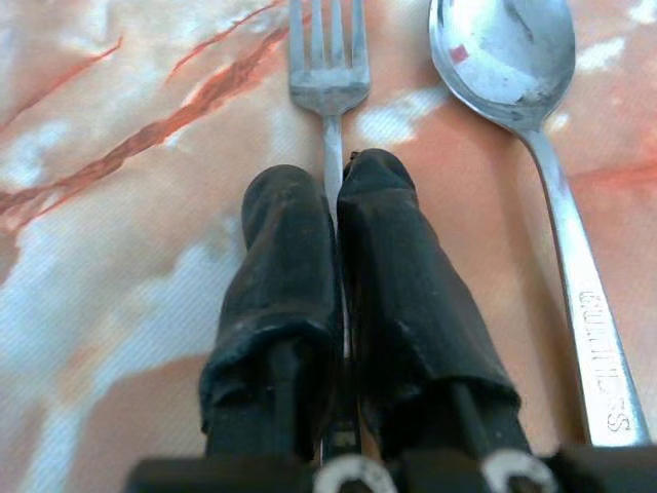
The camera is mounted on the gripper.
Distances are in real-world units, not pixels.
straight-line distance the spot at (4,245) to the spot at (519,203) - 130 mm
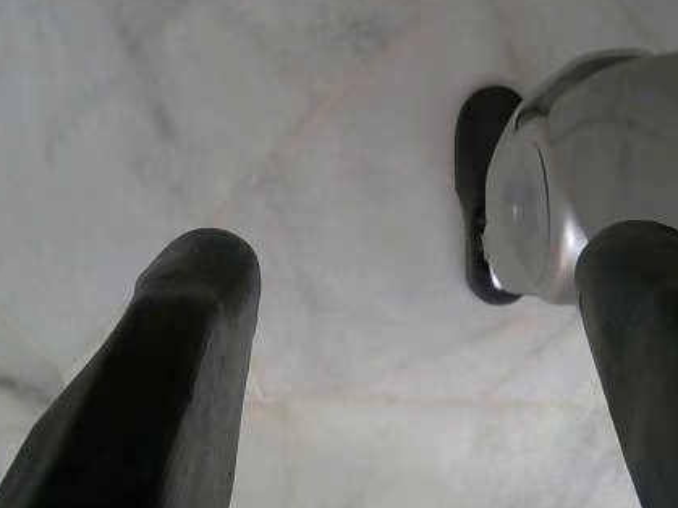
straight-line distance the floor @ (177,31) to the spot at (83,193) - 173 mm
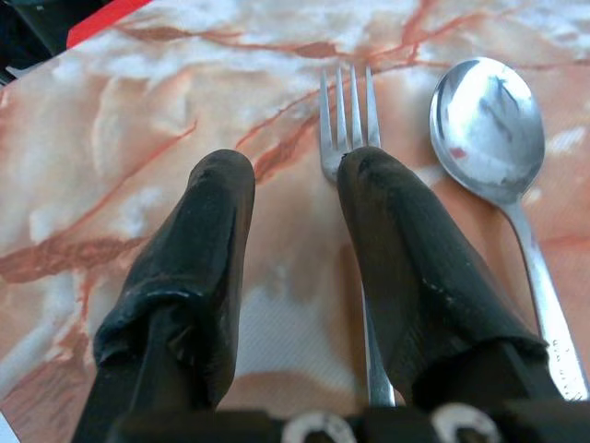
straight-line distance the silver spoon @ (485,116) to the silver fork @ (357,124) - 50 mm
